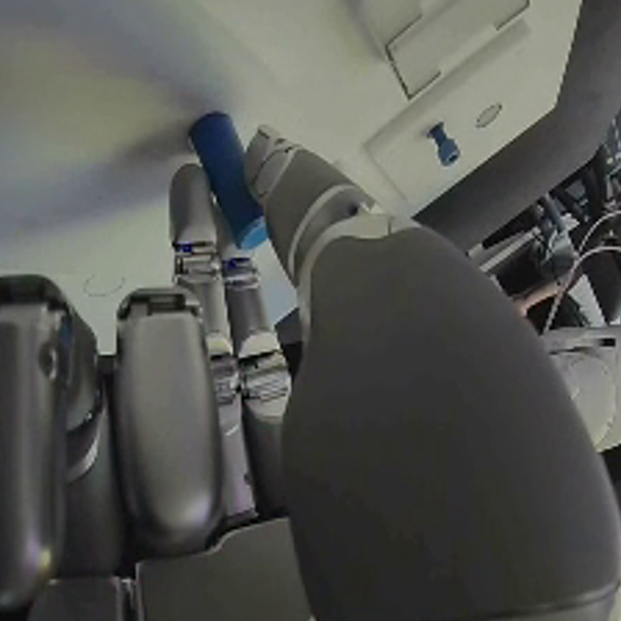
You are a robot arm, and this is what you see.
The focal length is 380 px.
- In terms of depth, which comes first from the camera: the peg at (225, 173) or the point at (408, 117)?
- Between the peg at (225, 173) and the point at (408, 117), the lens is nearest to the peg at (225, 173).
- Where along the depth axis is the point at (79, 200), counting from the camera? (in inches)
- The point at (79, 200) is at a depth of 5.3 in.
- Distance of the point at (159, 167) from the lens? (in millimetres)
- The point at (159, 167) has a depth from the camera of 146 mm.
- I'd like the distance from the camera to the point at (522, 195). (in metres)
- Along the camera's viewing axis, the point at (522, 195) is 0.519 m out.
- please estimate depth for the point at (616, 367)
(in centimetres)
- Along the camera's viewing axis, the point at (616, 367) is 29.1 cm out.
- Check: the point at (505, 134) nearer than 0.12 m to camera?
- No.
